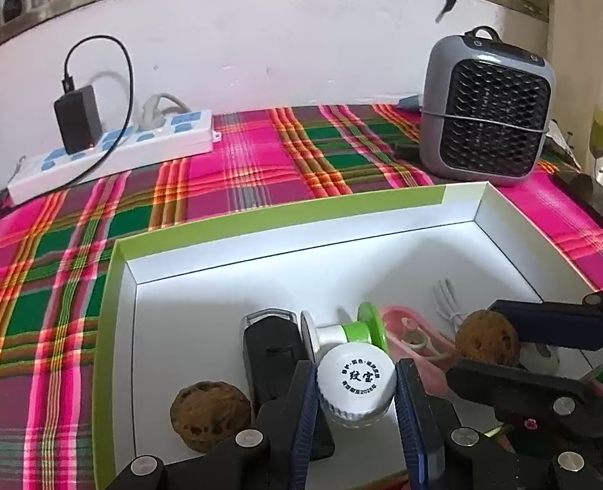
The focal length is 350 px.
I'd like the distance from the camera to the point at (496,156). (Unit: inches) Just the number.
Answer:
10.4
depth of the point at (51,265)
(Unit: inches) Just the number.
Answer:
8.7
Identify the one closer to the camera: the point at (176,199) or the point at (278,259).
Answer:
point at (278,259)
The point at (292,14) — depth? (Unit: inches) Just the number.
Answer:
15.1
